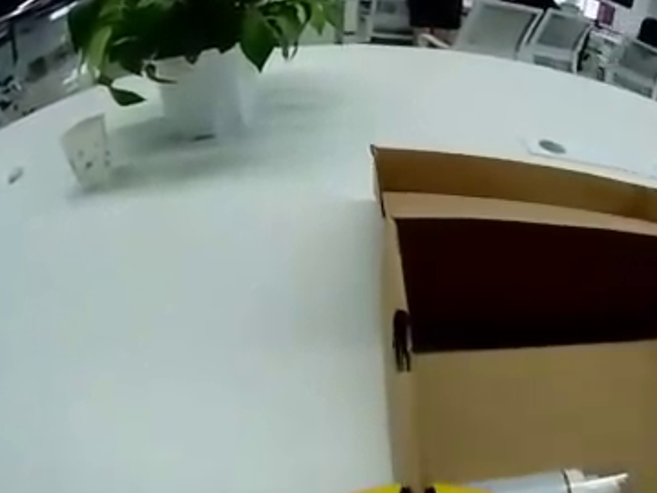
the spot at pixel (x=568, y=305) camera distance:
0.222 m
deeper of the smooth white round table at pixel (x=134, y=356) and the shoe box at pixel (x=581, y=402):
the smooth white round table
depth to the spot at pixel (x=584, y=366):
0.210 m
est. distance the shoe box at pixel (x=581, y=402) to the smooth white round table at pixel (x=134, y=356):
0.311 m
